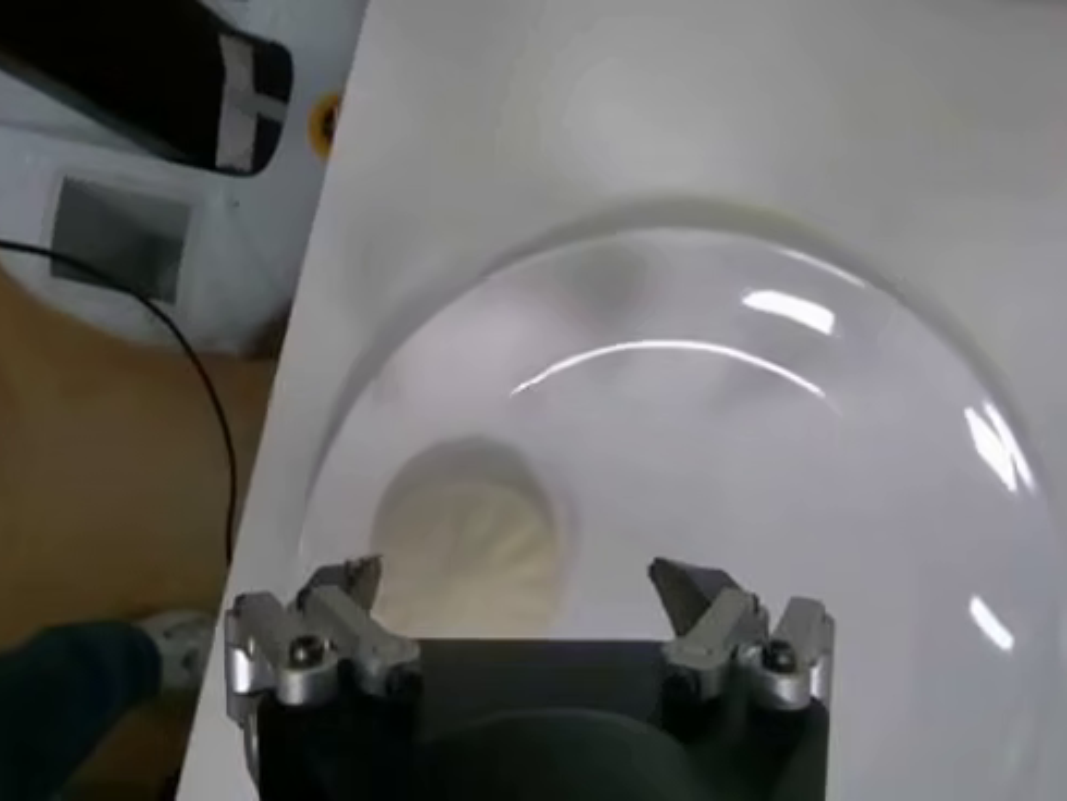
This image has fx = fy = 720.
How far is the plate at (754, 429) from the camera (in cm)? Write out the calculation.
True size ≈ 31.1 cm
Edges: (401, 346), (1060, 627)
Size in the image = √((1060 − 401)² + (627 − 346)²) = 716 px
Depth = focal length × true size ÷ size in the image = 720 × 31.1 ÷ 716 = 31.3 cm
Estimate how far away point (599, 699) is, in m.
0.146
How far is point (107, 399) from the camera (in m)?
1.108
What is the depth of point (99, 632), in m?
0.968
